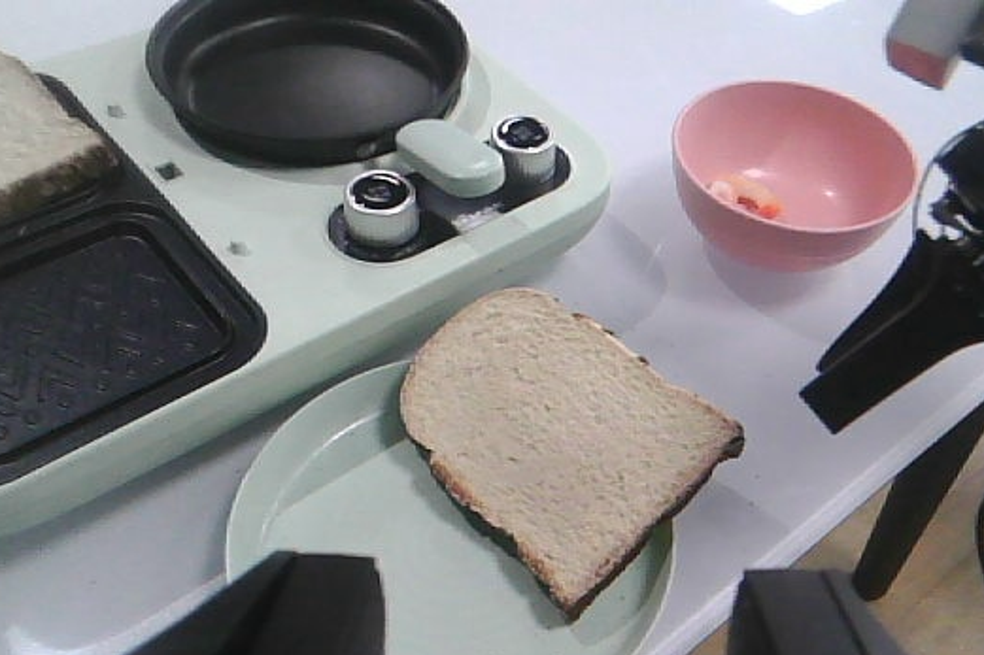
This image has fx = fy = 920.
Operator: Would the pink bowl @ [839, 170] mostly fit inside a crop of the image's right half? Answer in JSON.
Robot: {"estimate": "yes"}
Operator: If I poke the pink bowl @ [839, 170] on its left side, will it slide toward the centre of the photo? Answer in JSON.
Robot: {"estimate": "no"}
